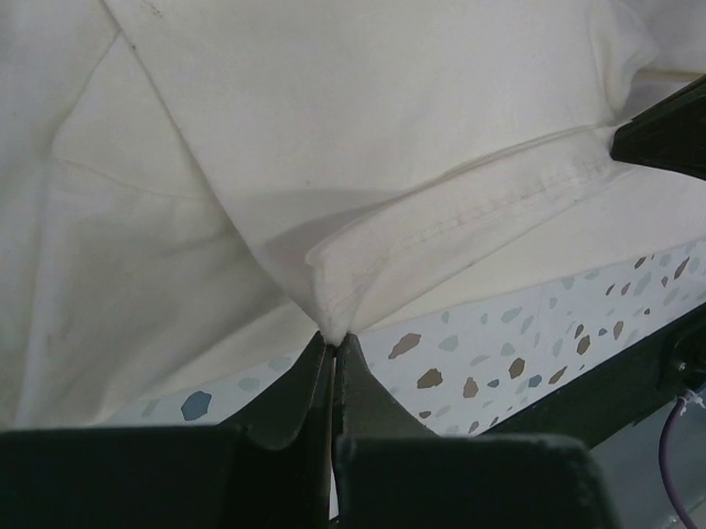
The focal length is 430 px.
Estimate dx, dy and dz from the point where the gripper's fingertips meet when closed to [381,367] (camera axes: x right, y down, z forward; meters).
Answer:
(0.019, 0.029, 0.082)

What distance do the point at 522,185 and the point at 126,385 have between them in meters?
0.181

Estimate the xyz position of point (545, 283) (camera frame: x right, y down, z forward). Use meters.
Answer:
(0.116, 0.010, 0.268)

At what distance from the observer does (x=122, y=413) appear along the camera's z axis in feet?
0.559

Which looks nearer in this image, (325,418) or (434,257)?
(325,418)

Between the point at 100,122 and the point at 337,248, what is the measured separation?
3.28 inches

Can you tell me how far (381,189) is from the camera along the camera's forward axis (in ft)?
0.560

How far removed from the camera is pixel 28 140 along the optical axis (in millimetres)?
119

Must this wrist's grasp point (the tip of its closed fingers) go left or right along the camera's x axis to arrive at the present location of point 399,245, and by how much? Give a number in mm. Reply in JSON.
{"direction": "right", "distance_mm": 24}

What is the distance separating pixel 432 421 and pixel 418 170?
0.174 metres

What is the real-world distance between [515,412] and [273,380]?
0.208 m

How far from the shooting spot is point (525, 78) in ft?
0.590

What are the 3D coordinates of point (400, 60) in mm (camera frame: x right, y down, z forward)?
(15, -75, 154)

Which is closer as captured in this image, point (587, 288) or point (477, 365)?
point (477, 365)

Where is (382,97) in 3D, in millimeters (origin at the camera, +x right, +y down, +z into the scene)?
(8, -62, 157)

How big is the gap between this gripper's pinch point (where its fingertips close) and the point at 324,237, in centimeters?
3.9

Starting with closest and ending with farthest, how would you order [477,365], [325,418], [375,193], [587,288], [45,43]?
[325,418] → [45,43] → [375,193] → [477,365] → [587,288]

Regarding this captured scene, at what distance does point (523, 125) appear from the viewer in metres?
0.186

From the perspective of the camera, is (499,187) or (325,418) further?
(499,187)

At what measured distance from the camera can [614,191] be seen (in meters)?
0.252

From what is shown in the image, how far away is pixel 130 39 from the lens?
118 mm

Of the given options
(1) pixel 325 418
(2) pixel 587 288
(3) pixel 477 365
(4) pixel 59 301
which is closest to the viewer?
(1) pixel 325 418

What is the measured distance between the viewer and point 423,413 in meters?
0.267

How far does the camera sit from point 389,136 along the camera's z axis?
0.164m

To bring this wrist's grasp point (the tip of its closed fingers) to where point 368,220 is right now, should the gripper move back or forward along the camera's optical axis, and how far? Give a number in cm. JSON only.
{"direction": "forward", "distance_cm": 2.0}

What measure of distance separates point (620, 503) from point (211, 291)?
0.614m

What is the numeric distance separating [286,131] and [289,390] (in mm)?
92
